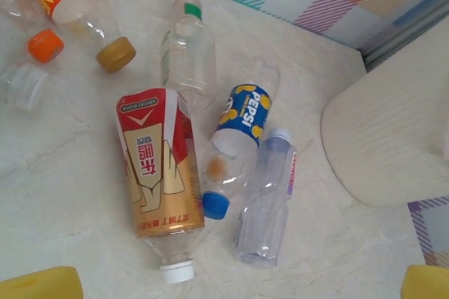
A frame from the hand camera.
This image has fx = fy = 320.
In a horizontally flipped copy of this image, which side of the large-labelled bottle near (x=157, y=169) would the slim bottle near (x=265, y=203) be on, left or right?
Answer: left
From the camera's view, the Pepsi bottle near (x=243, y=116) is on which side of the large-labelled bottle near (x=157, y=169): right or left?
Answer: right
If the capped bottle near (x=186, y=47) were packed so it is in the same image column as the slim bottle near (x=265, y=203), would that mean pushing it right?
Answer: yes
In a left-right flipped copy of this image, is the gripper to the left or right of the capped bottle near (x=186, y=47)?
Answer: left
